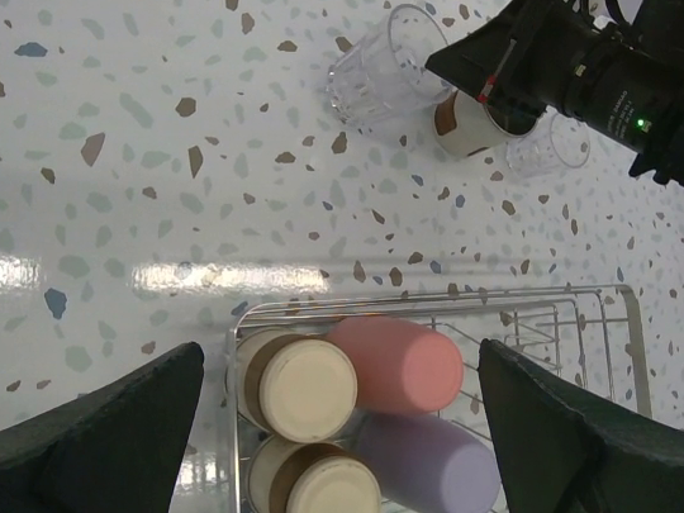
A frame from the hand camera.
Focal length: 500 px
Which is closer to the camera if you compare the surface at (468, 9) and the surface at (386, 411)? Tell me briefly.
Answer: The surface at (386, 411) is in front.
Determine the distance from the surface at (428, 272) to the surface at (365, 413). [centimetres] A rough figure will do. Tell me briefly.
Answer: Around 15 cm.
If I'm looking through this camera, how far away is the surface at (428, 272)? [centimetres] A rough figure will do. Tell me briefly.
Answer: Roughly 50 cm from the viewpoint.
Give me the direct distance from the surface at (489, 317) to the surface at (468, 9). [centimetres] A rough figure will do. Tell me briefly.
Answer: About 36 cm, straight-line.
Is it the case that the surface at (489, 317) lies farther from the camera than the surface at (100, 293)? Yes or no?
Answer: Yes.
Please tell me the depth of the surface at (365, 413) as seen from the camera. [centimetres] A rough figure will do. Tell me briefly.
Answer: I'd estimate 44 cm.
